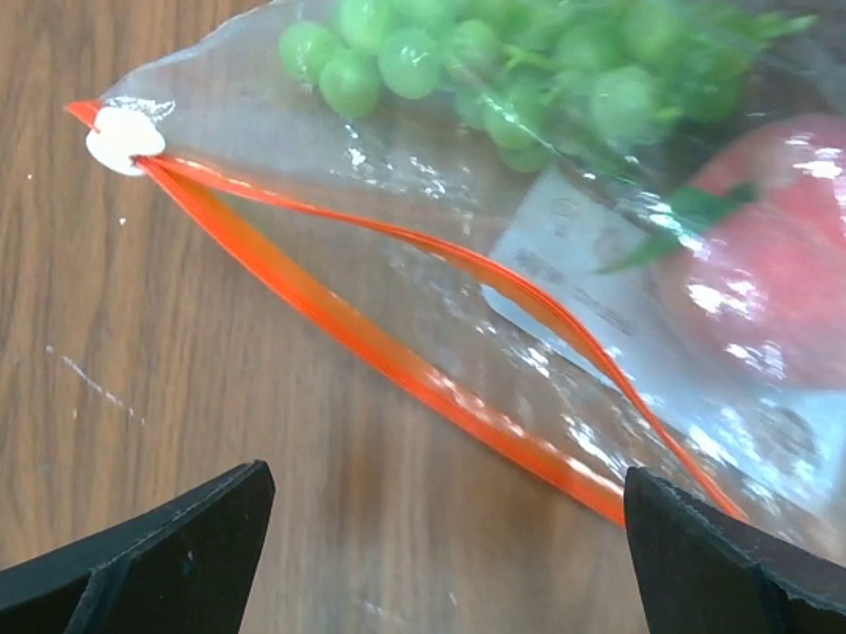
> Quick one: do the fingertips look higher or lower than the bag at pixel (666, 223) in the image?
Lower.
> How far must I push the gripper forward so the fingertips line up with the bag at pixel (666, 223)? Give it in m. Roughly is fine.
0.10 m.
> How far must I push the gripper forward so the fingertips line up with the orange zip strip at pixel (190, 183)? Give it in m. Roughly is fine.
0.11 m.
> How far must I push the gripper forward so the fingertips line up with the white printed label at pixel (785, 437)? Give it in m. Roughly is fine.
0.04 m.
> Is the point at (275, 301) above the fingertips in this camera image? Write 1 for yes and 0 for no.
1.
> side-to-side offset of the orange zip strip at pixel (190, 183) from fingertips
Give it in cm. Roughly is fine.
Left 9 cm.
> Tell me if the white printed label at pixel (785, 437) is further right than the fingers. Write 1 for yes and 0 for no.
1
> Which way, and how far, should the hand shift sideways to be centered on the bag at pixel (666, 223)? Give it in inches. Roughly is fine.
Right 3 in.
